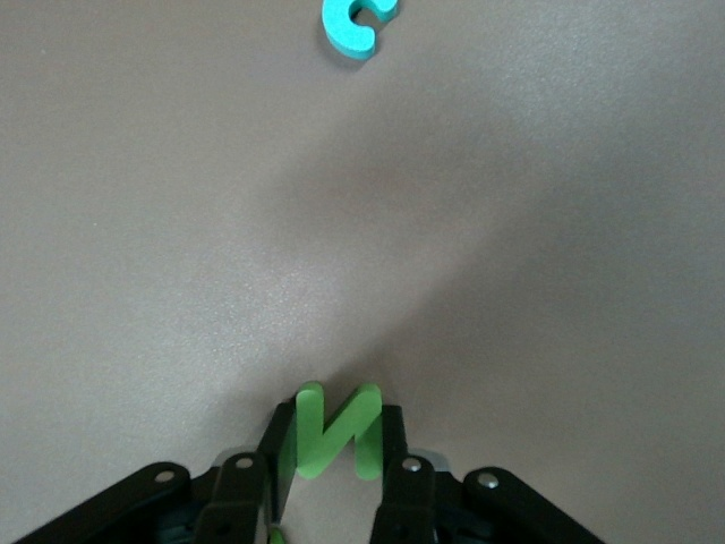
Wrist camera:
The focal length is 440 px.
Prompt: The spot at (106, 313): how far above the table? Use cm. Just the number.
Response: 0.0

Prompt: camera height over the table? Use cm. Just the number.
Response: 15.4

